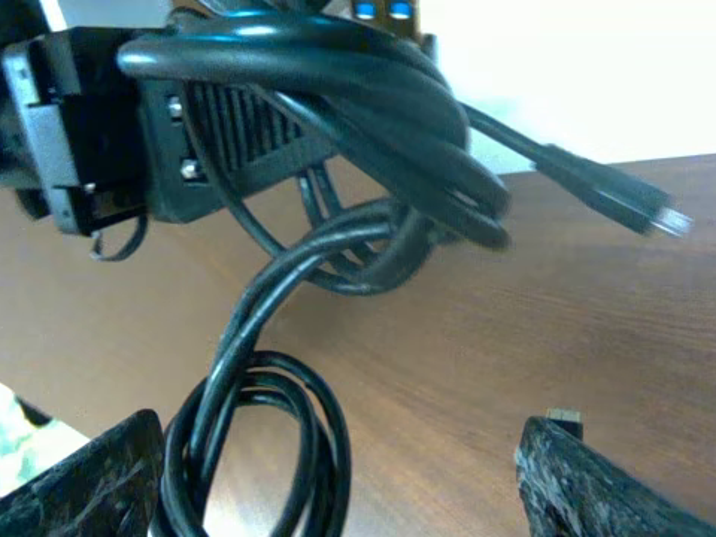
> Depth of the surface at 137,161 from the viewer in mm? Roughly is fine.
171
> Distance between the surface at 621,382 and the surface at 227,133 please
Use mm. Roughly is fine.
409
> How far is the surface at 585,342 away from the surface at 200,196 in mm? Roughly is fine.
431
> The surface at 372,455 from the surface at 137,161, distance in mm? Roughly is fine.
481
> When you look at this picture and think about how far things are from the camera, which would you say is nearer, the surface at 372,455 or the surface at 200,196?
surface at 200,196
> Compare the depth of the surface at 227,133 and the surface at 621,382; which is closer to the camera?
surface at 227,133
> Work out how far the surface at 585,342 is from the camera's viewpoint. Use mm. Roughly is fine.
483
